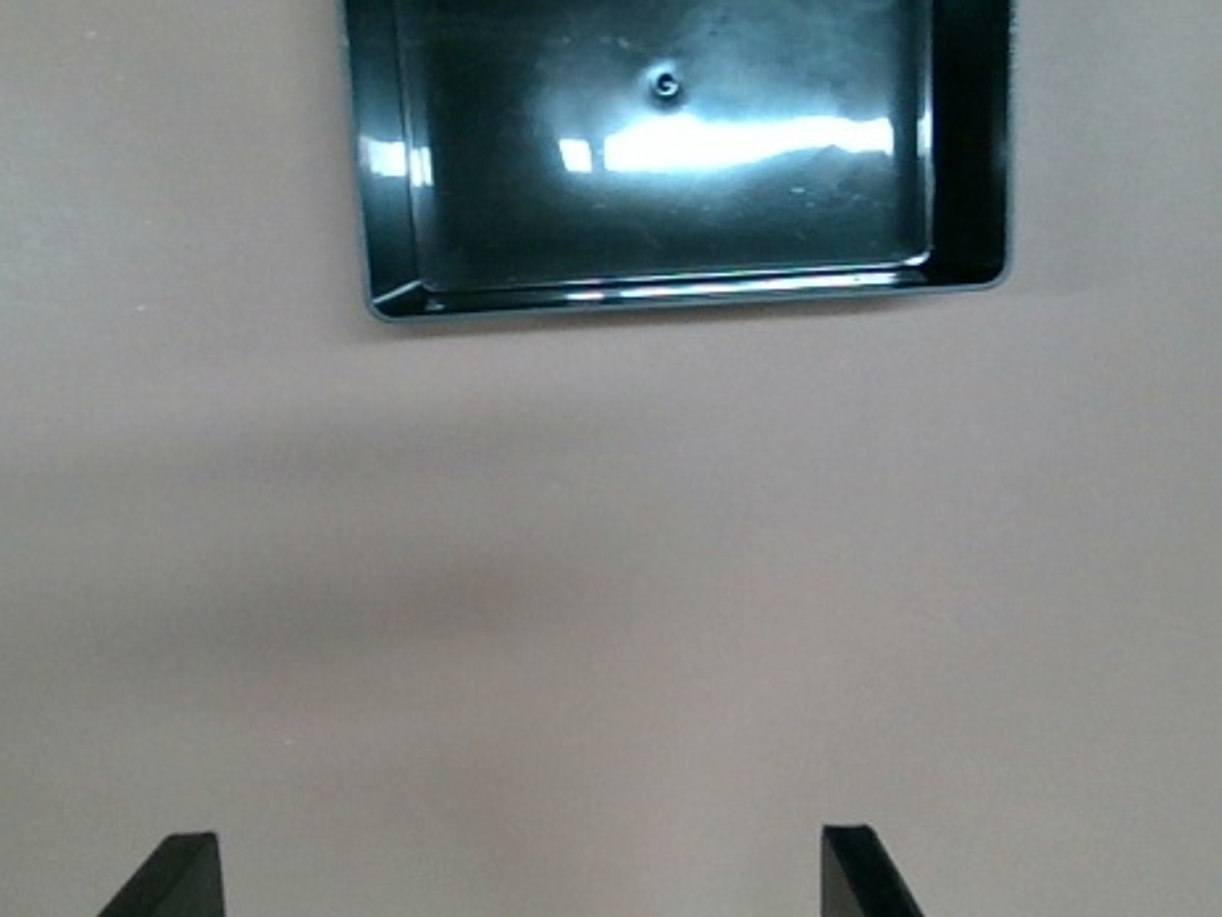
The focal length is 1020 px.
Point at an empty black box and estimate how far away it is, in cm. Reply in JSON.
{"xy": [976, 80], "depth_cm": 52.7}
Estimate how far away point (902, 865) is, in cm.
67.7
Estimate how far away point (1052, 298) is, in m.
0.595
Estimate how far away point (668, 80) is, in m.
0.574
